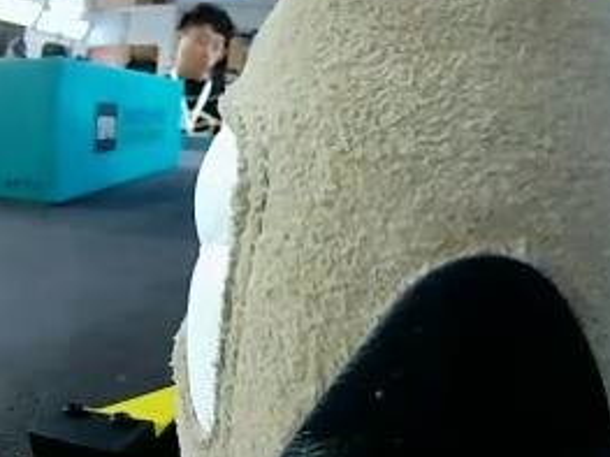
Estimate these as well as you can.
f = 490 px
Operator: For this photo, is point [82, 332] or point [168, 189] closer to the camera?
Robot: point [82, 332]
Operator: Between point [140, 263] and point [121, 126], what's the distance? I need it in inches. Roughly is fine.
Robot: 13 in
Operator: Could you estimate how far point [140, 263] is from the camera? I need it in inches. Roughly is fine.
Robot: 12 in
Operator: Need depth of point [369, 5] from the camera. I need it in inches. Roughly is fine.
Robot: 2 in
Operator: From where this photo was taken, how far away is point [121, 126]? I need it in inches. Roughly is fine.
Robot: 22 in
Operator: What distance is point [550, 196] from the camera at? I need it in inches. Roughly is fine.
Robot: 2 in
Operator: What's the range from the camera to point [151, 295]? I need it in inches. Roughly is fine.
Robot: 10 in
